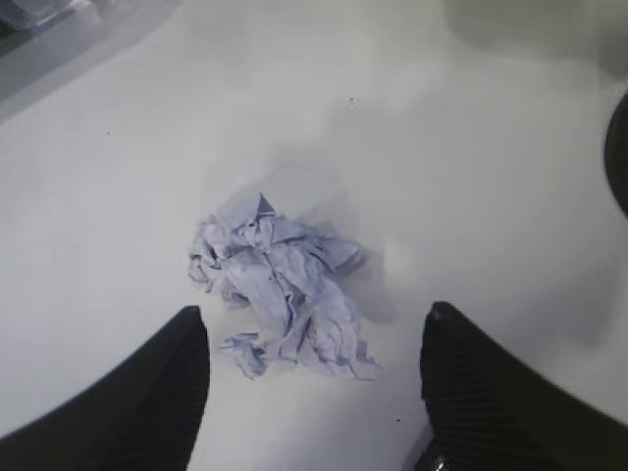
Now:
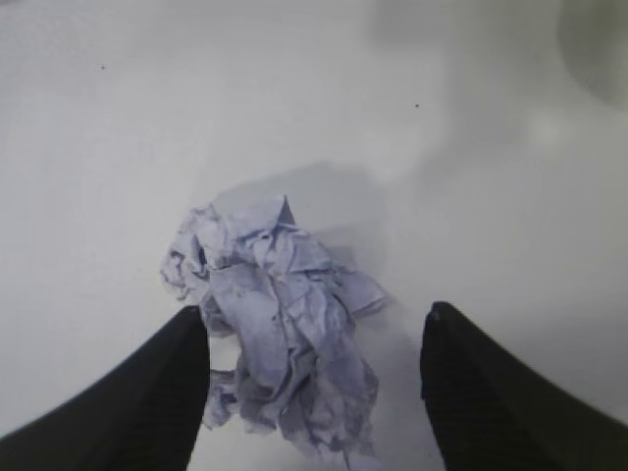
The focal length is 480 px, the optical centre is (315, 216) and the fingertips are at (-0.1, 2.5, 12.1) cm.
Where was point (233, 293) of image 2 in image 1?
[238, 269]
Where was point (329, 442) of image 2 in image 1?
[335, 359]
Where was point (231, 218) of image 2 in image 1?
[223, 217]
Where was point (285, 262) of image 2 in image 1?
[267, 238]
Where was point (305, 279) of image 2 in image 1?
[285, 245]
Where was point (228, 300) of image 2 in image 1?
[237, 276]
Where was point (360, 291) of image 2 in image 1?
[340, 250]
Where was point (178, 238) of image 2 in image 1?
[193, 245]
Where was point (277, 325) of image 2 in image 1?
[273, 282]
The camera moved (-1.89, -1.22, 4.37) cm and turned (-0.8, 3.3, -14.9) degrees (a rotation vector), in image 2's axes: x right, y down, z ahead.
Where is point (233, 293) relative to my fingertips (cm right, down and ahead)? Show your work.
Same point in image 1: (238, 269)
Lens distortion: small
With the camera's turn undone = (238, 269) rotated by (0.8, -3.3, 14.9) degrees = (199, 237)
Shift in y = 237 - 293 = -56 px
Pixels from centre = 237 - 216 = 21 px
Depth = (focal length * move down - pixels from centre * move ahead) / shift = (480 * (-1.22) - 21 * 4.37) / (-56) = (-585.6 - 91.77) / (-56) = -677.37 / (-56) = 12.1 cm
Right of the camera = (x - centre x) * depth / focal length = (233 - 315) * 12.1 / 480 = -2.1 cm
Down from the camera = (y - centre y) * depth / focal length = (293 - 216) * 12.1 / 480 = 1.9 cm
Offset = (right, down, depth) - fingertips = (-2.1, 1.9, 12.1) - (-0.1, 2.5, 12.1) = (-2.0, -0.6, 0.0) cm
Between the fingers? yes
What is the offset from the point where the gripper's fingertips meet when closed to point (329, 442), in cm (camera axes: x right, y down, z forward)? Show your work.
Same point in image 1: (335, 359)
Lens distortion: small
With the camera's turn undone = (335, 359) rotated by (0.8, -3.3, 14.9) degrees = (271, 349)
Shift in y = 349 - 442 = -93 px
Pixels from centre = 349 - 216 = 133 px
Depth = (focal length * move down - pixels from centre * move ahead) / shift = (480 * (-1.22) - 133 * 4.37) / (-93) = (-585.6 - 581.21) / (-93) = -1166.81 / (-93) = 12.5 cm
Right of the camera = (x - centre x) * depth / focal length = (329 - 315) * 12.5 / 480 = 0.4 cm
Down from the camera = (y - centre y) * depth / focal length = (442 - 216) * 12.5 / 480 = 5.9 cm
Offset = (right, down, depth) - fingertips = (0.4, 5.9, 12.5) - (-0.1, 2.5, 12.1) = (0.5, 3.4, 0.4) cm
Between the fingers? no
